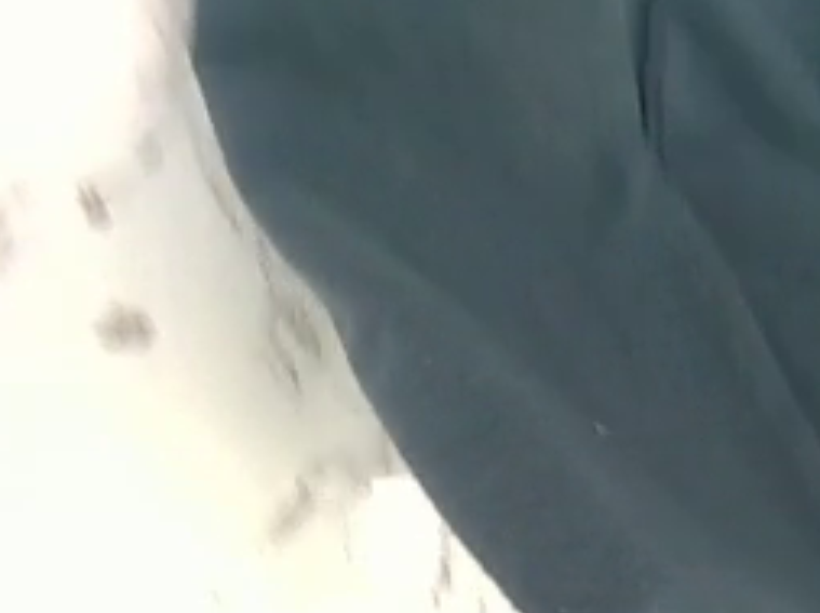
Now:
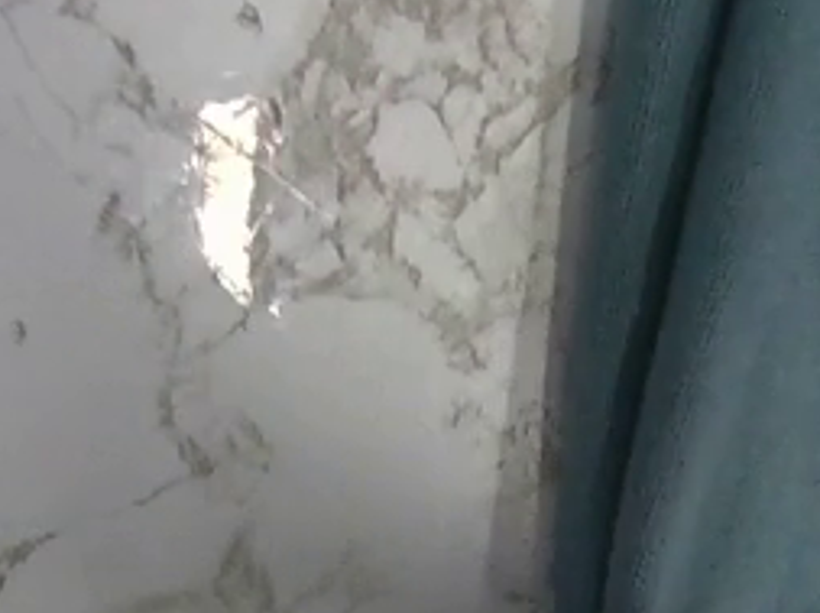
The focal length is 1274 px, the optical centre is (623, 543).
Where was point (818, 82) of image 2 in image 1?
out of view
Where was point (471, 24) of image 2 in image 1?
out of view
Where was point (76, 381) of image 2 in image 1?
out of view
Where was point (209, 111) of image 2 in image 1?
out of view
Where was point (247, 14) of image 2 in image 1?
out of view
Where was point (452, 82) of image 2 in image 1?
out of view
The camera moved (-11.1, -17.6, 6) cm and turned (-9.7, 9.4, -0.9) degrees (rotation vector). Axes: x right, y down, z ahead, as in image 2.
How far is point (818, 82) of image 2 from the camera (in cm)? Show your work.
Same point in image 1: out of view, so can't triangulate
Depth ≈ 12.9 cm
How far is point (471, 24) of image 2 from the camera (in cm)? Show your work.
Same point in image 1: out of view, so can't triangulate
Depth ≈ 11.2 cm
